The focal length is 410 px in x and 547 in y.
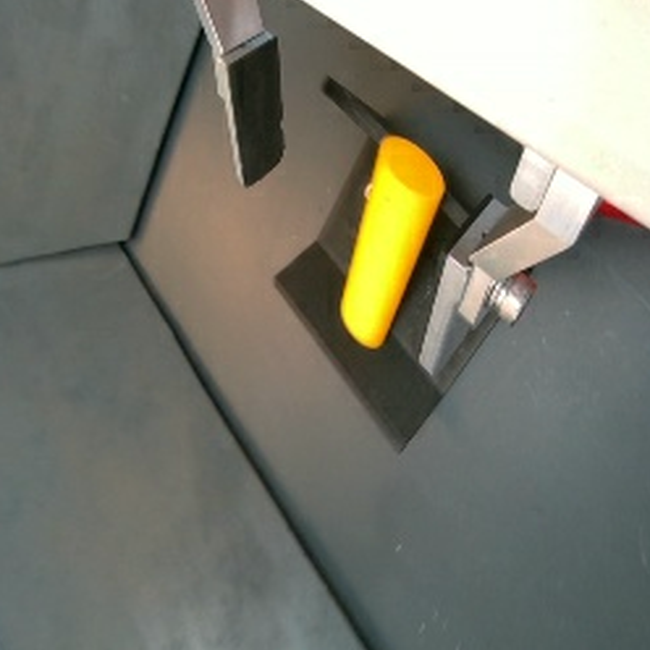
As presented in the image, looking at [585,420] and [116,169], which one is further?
[116,169]

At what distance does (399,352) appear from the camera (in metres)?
0.267

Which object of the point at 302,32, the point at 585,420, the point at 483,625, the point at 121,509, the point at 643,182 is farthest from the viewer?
the point at 121,509

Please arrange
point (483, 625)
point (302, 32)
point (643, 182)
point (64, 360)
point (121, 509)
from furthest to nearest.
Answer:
point (64, 360) → point (121, 509) → point (302, 32) → point (483, 625) → point (643, 182)

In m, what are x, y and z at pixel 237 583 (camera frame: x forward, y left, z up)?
(0.311, 0.067, -0.148)

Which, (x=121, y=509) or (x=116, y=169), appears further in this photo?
(x=116, y=169)

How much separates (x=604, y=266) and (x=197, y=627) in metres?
0.320

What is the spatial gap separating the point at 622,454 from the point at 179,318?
1.131 ft

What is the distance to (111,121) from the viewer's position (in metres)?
0.355

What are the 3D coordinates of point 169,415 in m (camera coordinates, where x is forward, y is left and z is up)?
(0.354, 0.136, -0.059)

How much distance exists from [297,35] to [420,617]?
0.325 meters

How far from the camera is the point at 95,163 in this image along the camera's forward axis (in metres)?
0.369

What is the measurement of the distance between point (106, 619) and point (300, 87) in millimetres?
329

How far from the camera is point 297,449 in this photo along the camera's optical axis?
328 mm

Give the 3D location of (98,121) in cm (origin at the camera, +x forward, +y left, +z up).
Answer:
(35.4, 19.9, 13.4)

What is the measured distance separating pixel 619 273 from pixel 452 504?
141 mm

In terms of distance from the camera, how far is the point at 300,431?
0.325m

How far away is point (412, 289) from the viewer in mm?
263

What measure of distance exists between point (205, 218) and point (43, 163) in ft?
0.517

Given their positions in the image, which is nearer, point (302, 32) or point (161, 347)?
point (302, 32)

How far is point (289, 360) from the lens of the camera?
0.324m

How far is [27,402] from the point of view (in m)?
0.354

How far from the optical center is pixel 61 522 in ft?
1.056
